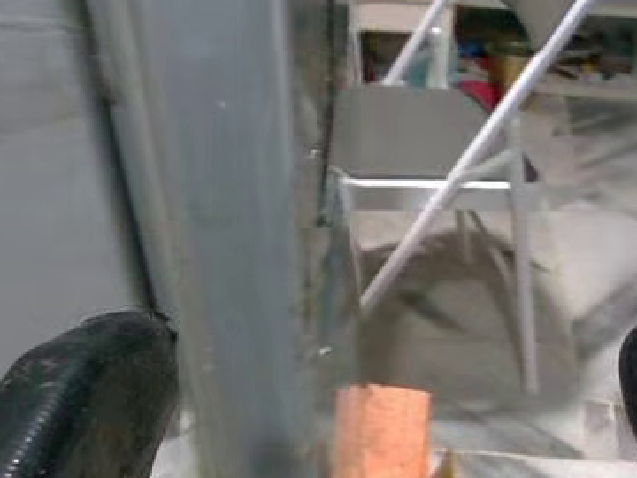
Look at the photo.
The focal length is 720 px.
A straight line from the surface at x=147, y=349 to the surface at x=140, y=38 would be seven centimetres long.
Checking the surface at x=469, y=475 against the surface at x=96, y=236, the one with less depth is the surface at x=96, y=236.
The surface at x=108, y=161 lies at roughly sixteen centimetres from the camera.
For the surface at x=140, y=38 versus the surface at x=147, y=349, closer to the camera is the surface at x=147, y=349.
